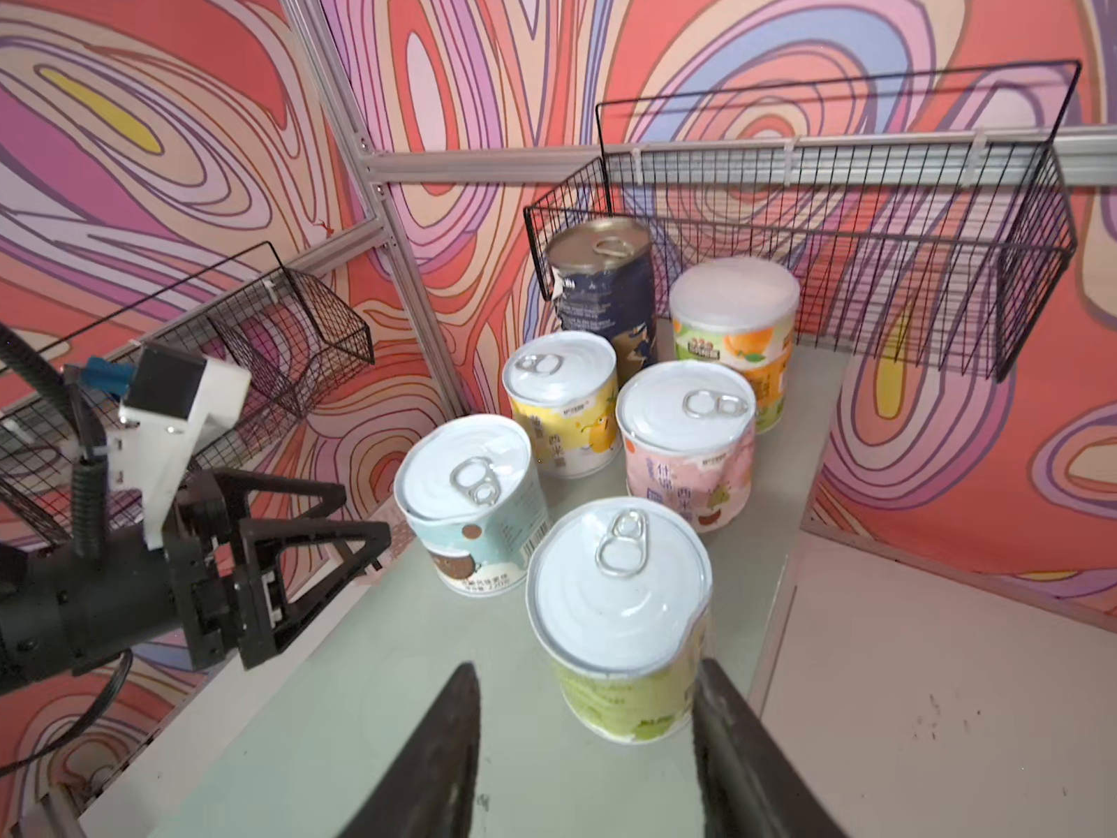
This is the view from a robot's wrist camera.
width of the white pull-tab lid @ x=685, y=403 in scene - 7.4 cm.
3D dist the white pull-tab lid @ x=685, y=403 to the white-lidded can @ x=620, y=568 - 10.2 cm.
the white-lidded can @ x=620, y=568 width - 6.9 cm.
which nearer the white-lidded can @ x=620, y=568 vs the white pull-tab lid @ x=685, y=403 - The white-lidded can.
